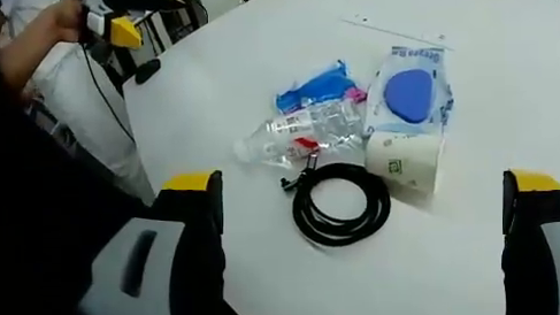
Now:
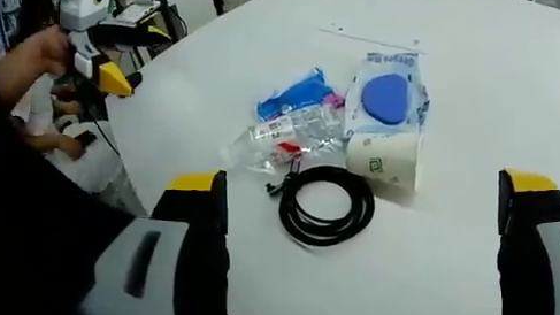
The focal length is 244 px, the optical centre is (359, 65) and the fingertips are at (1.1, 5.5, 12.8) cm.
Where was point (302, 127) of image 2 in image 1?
[322, 122]
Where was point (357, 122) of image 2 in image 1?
[378, 119]
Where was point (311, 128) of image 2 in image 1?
[330, 123]
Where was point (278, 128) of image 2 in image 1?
[296, 122]
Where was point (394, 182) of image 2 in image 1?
[413, 185]
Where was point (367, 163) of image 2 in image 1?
[386, 164]
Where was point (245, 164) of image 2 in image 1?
[261, 159]
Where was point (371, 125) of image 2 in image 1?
[393, 123]
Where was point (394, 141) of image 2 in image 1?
[416, 143]
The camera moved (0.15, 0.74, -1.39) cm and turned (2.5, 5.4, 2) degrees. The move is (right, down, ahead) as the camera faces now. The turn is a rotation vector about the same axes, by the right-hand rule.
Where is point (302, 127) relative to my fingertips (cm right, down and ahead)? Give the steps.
In image 1: (322, 122)
Lens distortion: small
Without the rotation = (322, 122) rotated by (-2.5, -5.4, -2) degrees = (300, 136)
Shift in y = 136 - 127 = 9 px, too small to triangulate
Depth by eye ≈ 30.9 cm
Right of the camera ≈ -7.5 cm
Down from the camera ≈ 8.2 cm
Offset = (right, down, depth) - fingertips = (-7.5, 8.2, 30.9) - (1.1, 5.5, 12.8) = (-8.6, 2.7, 18.1) cm
Is that point where the fingertips would close? no
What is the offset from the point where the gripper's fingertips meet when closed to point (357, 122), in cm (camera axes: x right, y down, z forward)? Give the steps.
In image 1: (378, 119)
Lens distortion: small
Without the rotation = (378, 119) rotated by (-2.5, -5.4, -2) degrees = (357, 130)
Shift in y = 130 - 122 = 8 px, too small to triangulate
Depth by eye ≈ 36.4 cm
Right of the camera ≈ -0.3 cm
Down from the camera ≈ 8.7 cm
Offset = (right, down, depth) - fingertips = (-0.3, 8.7, 36.4) - (1.1, 5.5, 12.8) = (-1.4, 3.2, 23.6) cm
Is that point where the fingertips would close? no
